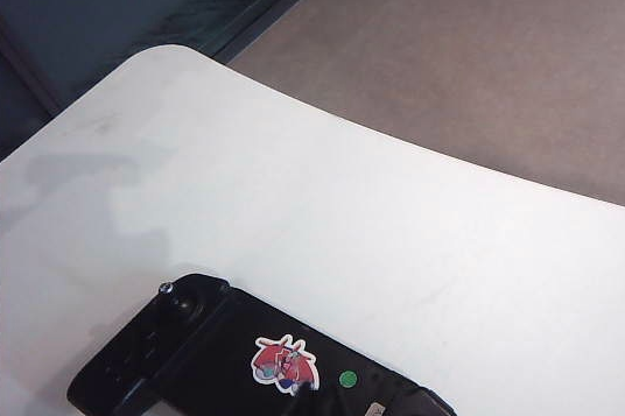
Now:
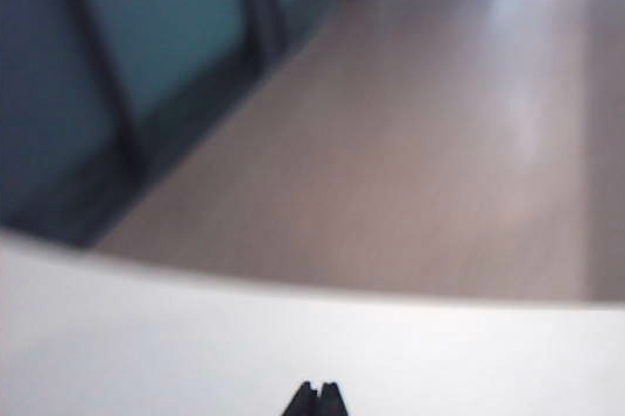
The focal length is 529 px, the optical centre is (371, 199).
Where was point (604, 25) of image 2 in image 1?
out of view
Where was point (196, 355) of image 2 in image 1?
[384, 221]
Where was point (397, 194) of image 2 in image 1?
[552, 52]
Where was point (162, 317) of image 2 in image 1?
[351, 174]
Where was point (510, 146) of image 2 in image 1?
out of view
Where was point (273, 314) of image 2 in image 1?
[462, 193]
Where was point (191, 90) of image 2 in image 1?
out of view
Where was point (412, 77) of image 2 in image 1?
out of view
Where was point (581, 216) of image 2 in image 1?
out of view
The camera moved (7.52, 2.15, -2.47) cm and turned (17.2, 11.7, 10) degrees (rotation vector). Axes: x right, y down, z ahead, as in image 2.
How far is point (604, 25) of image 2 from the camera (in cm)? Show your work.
In image 1: out of view, so can't triangulate
Estimated depth: about 269.7 cm
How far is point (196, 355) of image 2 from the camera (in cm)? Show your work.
In image 1: (384, 221)
Lens distortion: small
Without the rotation = (384, 221) rotated by (-17.2, -11.7, -10) degrees = (291, 396)
Parallax in x = 291 - 196 = 95 px
Pixels from centre = 291 - 371 = -80 px
Depth = (focal length * move right - pixels from centre * move ahead) / parallax = (529 * 7.52 - (-80) * (-2.47)) / 95 = (3978.08 - 197.6) / 95 = 3780.48 / 95 = 39.8 cm
